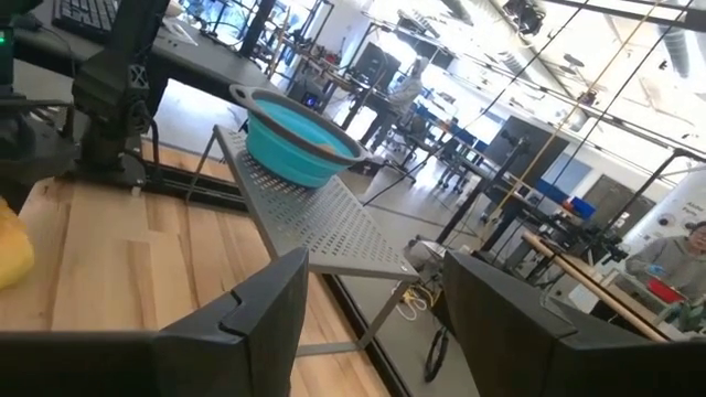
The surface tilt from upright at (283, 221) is 89 degrees.
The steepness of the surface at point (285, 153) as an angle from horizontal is 69 degrees.
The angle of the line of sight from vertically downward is 72 degrees.
